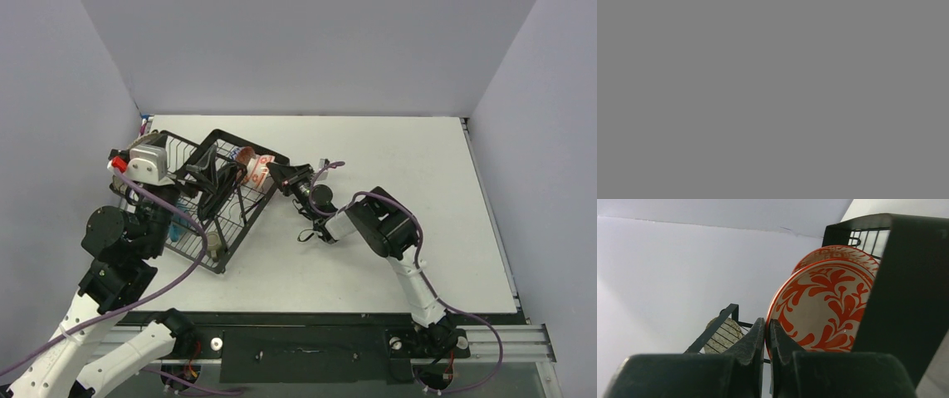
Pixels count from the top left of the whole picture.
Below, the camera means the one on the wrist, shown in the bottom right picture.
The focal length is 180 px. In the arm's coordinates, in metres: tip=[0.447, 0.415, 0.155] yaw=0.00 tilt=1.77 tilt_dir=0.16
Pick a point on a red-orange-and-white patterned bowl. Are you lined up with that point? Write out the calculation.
Red-orange-and-white patterned bowl: at (821, 303)
Where the gripper would land if it went straight down: (941, 353)
Gap right in the image ≈ 0.028 m (as if seen from straight overhead; perspective puts the point's pixel left of the landing spot)
Gap up in the image ≈ 0.004 m
Image right, in the arm's axes = (cos(yaw), sin(yaw)) = (cos(0.00), sin(0.00)) = (1.000, 0.000)
Image up, in the arm's axes = (-sin(yaw), cos(yaw)) = (0.000, 1.000)
Move = gap right × image right + gap up × image up = 0.028 × (1.000, 0.000) + 0.004 × (0.000, 1.000) = (0.028, 0.004) m
New position = tip + move = (0.447, 0.415) + (0.028, 0.004) = (0.475, 0.419) m
Distance to move = √(0.028² + 0.004²) = 0.028 m
Lined up (within 0.02 m)? 0.028 ≥ 0.02, so no
